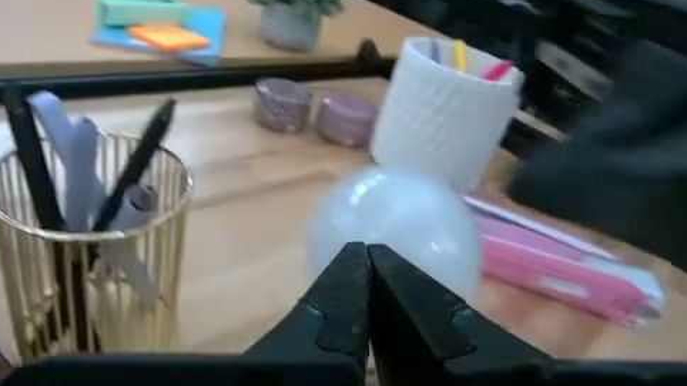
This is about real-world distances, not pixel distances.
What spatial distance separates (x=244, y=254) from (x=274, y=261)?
0.021 m

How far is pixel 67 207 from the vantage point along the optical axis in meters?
0.187

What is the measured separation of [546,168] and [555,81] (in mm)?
105

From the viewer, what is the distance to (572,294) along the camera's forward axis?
0.368 meters

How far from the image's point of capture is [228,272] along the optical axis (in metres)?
0.300

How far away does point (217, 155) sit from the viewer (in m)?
0.413

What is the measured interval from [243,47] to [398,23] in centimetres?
53.4

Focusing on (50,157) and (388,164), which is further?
(388,164)

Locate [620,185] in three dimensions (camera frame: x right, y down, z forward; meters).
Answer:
(0.082, -0.002, 0.143)

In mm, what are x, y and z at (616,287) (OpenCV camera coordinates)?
(204, 71, 361)

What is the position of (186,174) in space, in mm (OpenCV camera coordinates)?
(-71, -8, 204)

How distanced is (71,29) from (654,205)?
62.3 centimetres

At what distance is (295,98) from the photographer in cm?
46.8

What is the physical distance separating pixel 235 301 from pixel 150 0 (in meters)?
0.500

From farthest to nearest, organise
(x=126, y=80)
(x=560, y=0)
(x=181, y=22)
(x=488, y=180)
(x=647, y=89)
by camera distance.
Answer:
(x=181, y=22) → (x=488, y=180) → (x=126, y=80) → (x=560, y=0) → (x=647, y=89)

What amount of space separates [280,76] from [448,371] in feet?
1.907

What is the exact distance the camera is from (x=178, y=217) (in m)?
0.186

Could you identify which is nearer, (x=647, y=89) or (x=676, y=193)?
(x=676, y=193)

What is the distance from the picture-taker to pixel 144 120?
1.405ft

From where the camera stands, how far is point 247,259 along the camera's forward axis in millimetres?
315

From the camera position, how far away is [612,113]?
6.51 inches

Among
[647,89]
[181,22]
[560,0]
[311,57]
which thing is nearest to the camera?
[647,89]

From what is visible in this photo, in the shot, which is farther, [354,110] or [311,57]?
[311,57]
